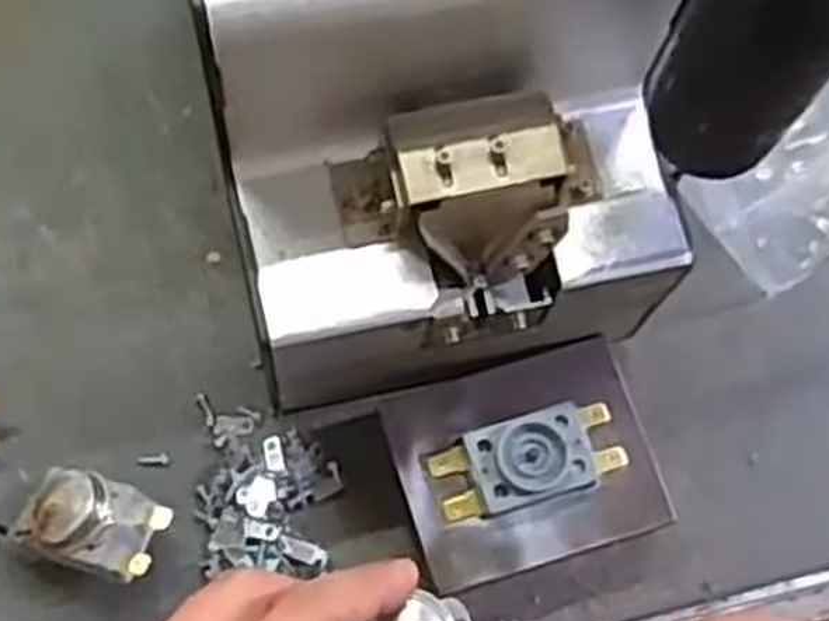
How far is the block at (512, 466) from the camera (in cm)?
36.4
